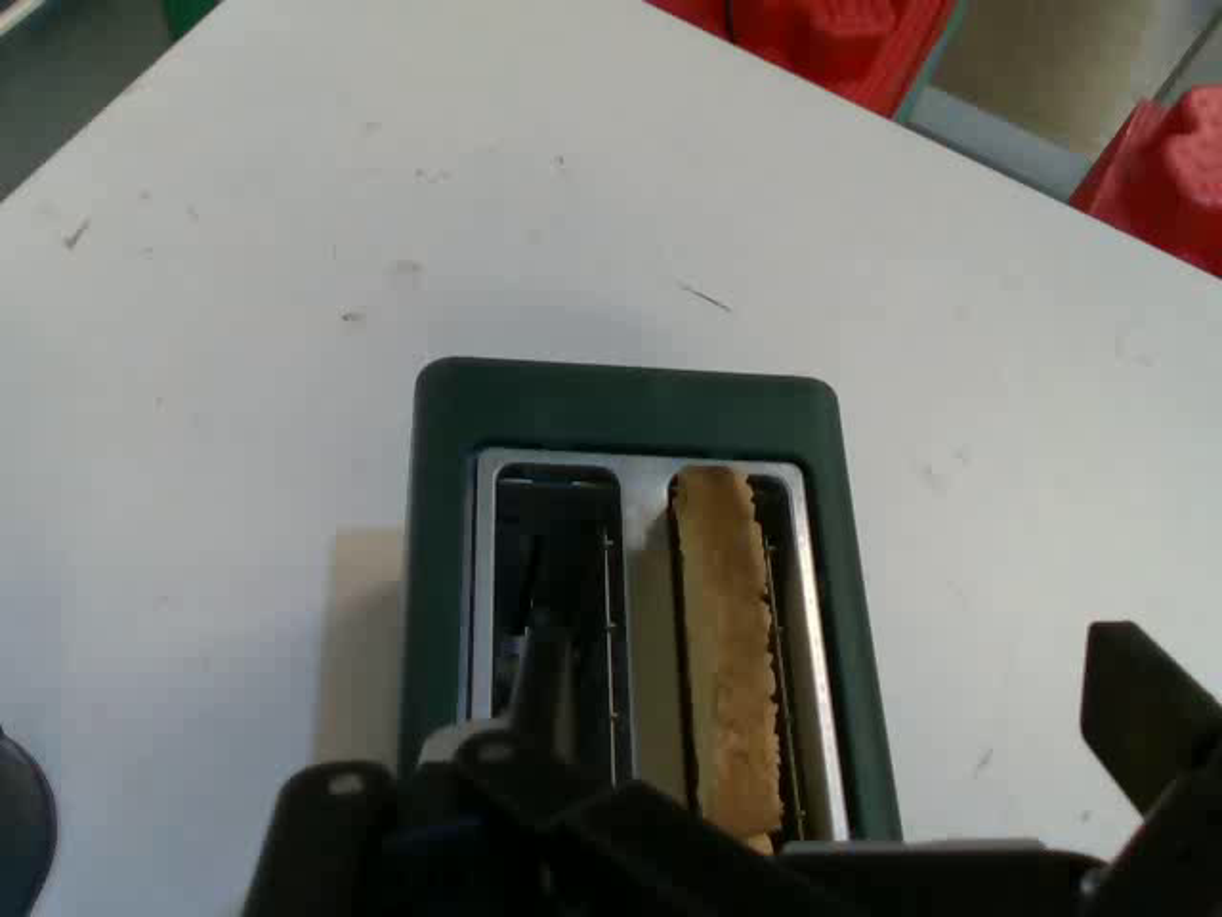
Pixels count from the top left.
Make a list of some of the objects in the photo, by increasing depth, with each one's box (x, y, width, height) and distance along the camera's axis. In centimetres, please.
bread slice: [672, 466, 111, 373], 25.4 cm
black round object: [0, 730, 55, 187], 38.1 cm
red plastic object: [1071, 86, 151, 191], 73.1 cm

